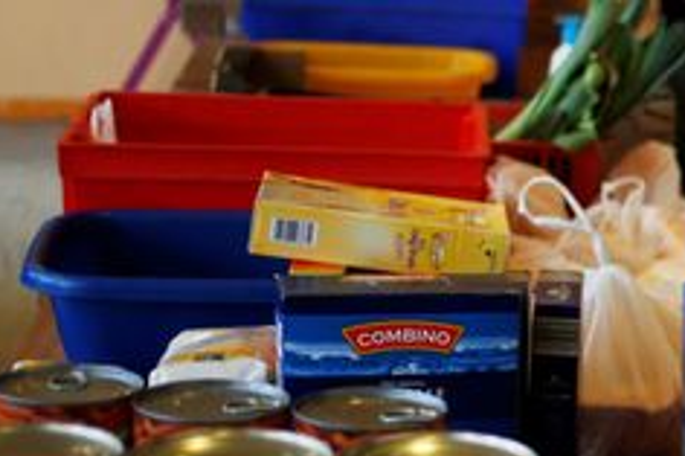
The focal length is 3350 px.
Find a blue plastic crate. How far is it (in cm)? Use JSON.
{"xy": [146, 280], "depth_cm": 295.0}
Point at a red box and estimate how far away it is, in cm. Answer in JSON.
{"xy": [265, 140], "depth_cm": 347.4}
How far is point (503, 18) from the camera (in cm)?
424.2
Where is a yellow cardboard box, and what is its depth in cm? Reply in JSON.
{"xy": [375, 228], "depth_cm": 293.3}
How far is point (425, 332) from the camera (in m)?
2.712
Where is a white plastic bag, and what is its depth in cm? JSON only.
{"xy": [616, 338], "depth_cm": 302.3}
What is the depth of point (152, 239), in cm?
315.1
